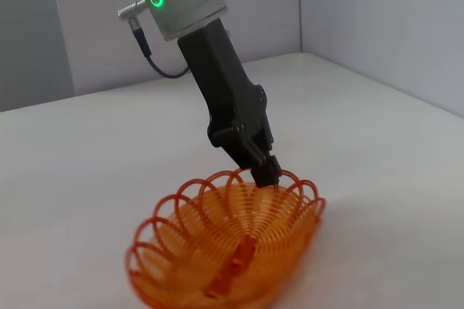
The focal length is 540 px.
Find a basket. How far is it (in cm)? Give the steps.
Position in the image: (232, 242)
Edges: (133, 240), (311, 240)
Span in the image = 311 - 133 = 178 px
Actual span ≈ 14.4 cm
Distance from the camera = focal length × actual span / span in the image = 540 × 14.4 / 178 = 43.7 cm
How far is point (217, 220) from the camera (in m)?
0.450
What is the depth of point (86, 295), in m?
0.411
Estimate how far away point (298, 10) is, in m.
0.932
